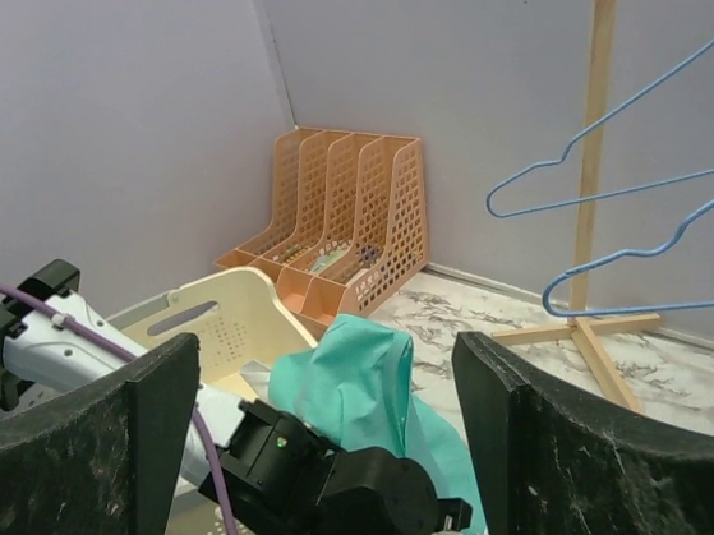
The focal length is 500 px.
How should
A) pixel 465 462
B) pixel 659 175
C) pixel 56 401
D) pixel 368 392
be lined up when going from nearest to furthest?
pixel 56 401, pixel 368 392, pixel 465 462, pixel 659 175

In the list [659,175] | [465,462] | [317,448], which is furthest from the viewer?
[659,175]

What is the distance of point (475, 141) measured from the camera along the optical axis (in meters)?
0.898

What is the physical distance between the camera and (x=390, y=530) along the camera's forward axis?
1.100 ft

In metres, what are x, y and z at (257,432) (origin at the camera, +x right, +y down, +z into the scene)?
(-0.077, 0.128, 0.386)

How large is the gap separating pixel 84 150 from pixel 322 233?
519mm

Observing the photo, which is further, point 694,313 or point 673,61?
point 694,313

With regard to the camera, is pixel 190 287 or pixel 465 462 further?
pixel 190 287

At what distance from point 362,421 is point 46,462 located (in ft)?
1.472

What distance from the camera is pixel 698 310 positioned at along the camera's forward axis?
2.579 ft

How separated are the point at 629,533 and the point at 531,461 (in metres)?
0.028

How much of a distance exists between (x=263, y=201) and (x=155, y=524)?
3.554 feet

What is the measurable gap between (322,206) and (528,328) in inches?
21.16

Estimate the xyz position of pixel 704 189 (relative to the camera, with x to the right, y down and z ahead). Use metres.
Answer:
(0.487, -0.109, 0.707)

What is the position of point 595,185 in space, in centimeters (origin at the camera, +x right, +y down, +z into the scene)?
(32.8, -11.2, 69.4)

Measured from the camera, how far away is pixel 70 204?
83.1 centimetres

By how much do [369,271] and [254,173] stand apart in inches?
14.83

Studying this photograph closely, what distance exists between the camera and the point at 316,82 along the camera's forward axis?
1070 millimetres

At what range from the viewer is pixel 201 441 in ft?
1.188

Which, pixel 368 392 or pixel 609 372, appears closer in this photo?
pixel 368 392

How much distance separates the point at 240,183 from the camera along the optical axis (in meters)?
1.094

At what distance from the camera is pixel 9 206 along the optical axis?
0.762m

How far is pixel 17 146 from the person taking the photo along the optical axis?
2.466 feet
